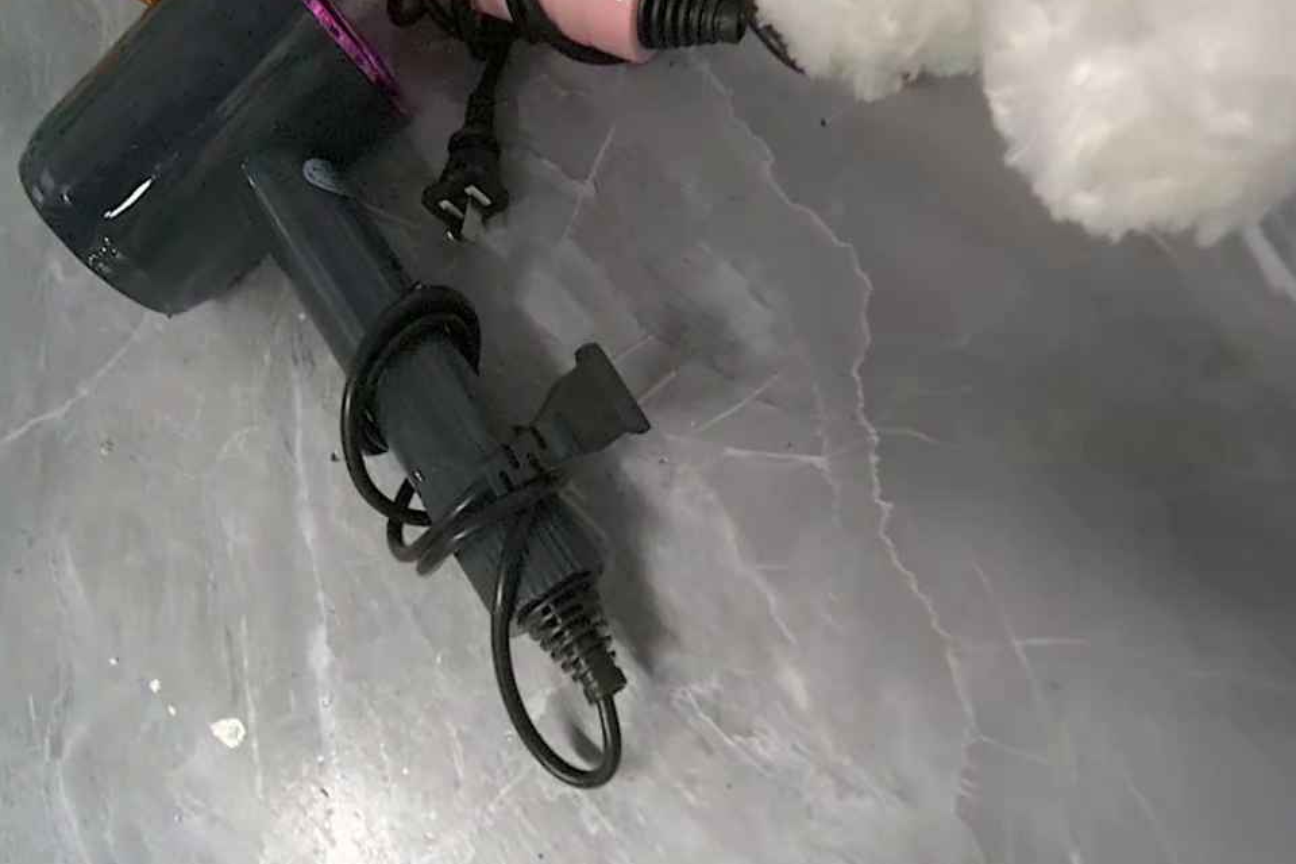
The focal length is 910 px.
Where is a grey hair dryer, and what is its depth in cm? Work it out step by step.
Pixel: (182, 166)
Opposite edges: (121, 36), (601, 558)
Span in pixels = √((601 - 121)² + (558 - 36)²) = 709 px
Physical span ≈ 21.6 cm
Depth = focal length · physical span / span in pixels = 910 · 21.6 / 709 = 27.7 cm
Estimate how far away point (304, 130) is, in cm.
29.3
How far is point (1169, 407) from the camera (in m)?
0.231
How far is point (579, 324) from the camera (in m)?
0.294
